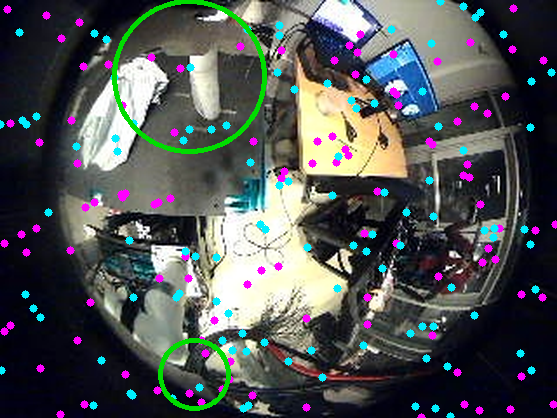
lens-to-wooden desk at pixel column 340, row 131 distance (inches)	22
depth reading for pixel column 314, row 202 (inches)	53
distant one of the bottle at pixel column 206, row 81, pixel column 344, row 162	pixel column 344, row 162
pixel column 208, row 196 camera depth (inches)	11
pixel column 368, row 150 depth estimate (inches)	27
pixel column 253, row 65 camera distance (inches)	15
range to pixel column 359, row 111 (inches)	27
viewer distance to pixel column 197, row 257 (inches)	22
